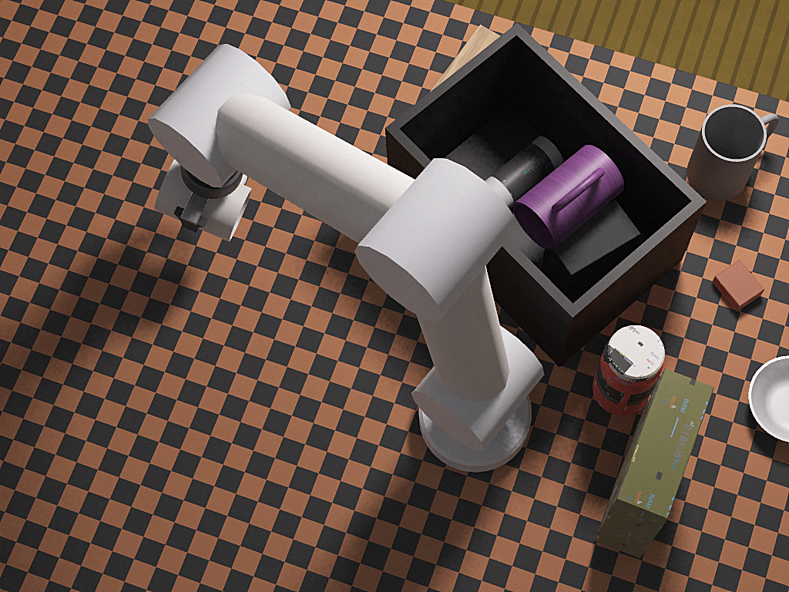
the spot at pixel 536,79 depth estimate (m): 1.7
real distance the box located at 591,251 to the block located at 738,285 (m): 0.2
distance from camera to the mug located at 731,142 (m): 1.7
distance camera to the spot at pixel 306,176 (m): 1.3
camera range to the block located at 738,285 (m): 1.7
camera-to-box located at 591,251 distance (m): 1.6
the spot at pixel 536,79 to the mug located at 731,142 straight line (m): 0.3
